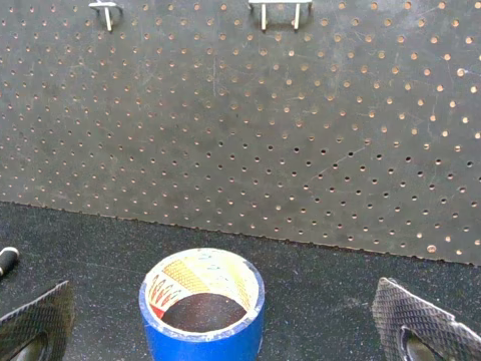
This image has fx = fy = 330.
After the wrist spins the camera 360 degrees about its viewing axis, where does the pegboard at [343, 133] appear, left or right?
right
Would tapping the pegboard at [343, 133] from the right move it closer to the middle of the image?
yes
